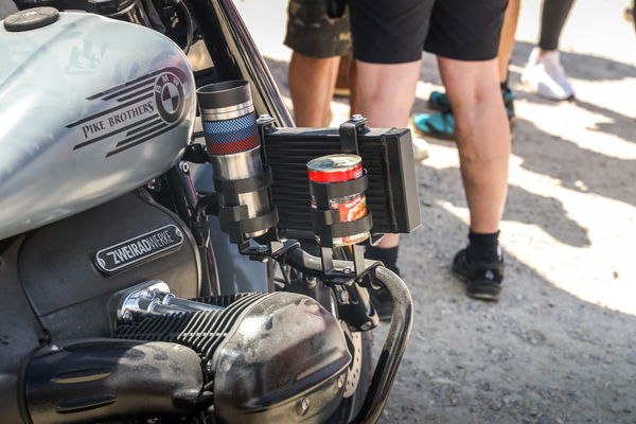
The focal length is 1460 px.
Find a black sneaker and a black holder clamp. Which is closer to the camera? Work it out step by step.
Black sneaker: at (479, 276), depth: about 351.0 cm
Black holder clamp: at (336, 226), depth: about 213.0 cm
Compare the depths: 213.0 < 351.0
Answer: black holder clamp
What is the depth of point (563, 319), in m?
3.410
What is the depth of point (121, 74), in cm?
203.8
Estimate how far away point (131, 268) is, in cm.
211.7
